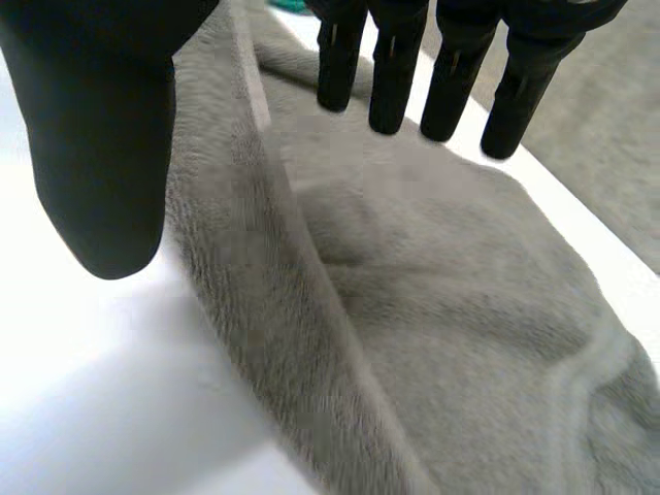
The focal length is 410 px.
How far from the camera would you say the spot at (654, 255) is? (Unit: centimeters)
roughly 54.2 centimeters

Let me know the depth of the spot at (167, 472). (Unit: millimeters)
roughly 133 millimeters

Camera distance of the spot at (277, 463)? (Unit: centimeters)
roughly 14.6 centimeters

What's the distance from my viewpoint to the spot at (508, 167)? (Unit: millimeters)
roughly 539 millimeters

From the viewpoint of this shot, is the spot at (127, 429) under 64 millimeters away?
no

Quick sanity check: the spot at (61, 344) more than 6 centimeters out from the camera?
yes

